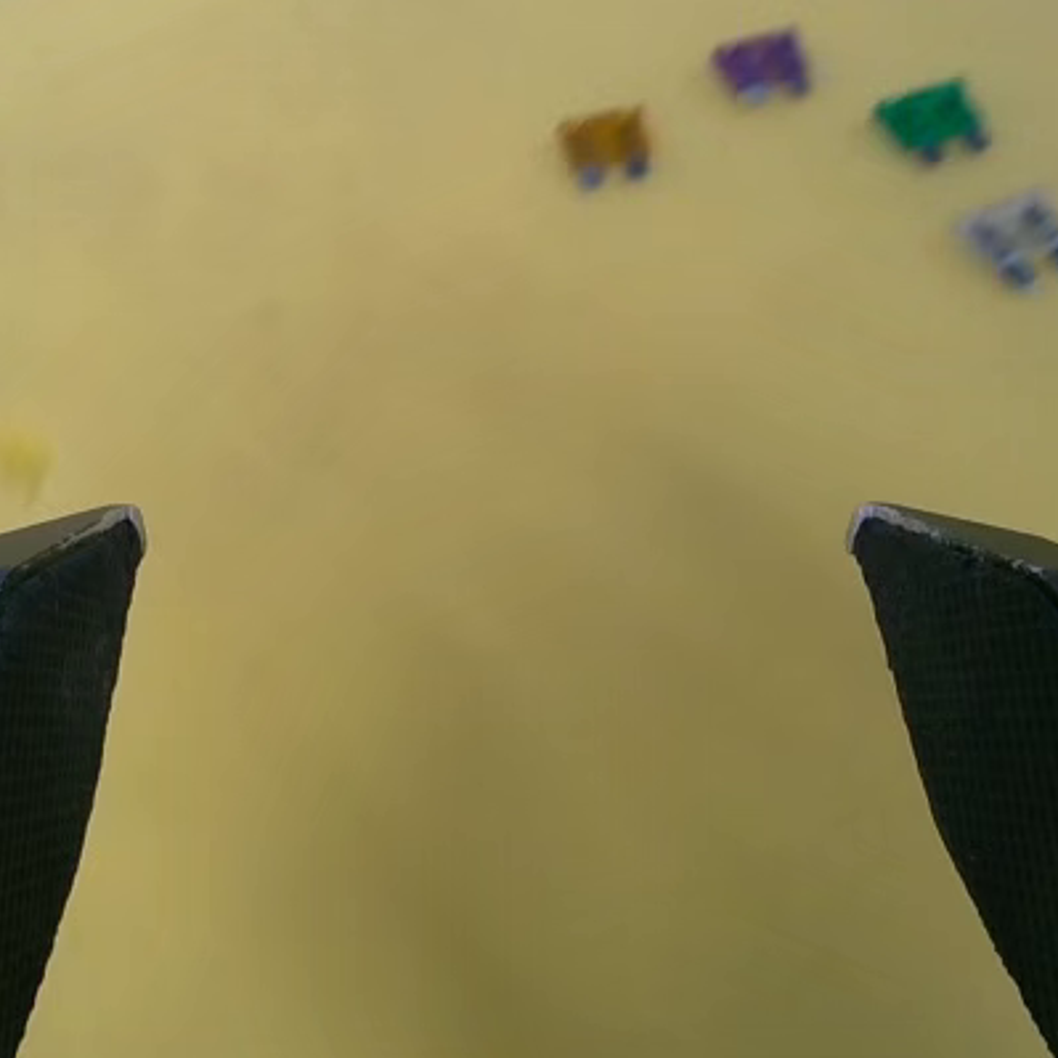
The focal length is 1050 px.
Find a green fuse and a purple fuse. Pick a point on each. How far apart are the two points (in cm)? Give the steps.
Green fuse: pixel (937, 115), depth: about 20.9 cm
Purple fuse: pixel (764, 62), depth: about 22.7 cm
Gap across the image: about 3.4 cm
Depth gap = 22.7 - 20.9 = 1.8 cm
Distance = sqrt(gap across the image^2 + depth gap^2) = sqrt(3.4^2 + 1.8^2) = 3.8 cm
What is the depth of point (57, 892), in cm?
7.8
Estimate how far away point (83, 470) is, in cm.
20.4
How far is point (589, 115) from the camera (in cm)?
22.9
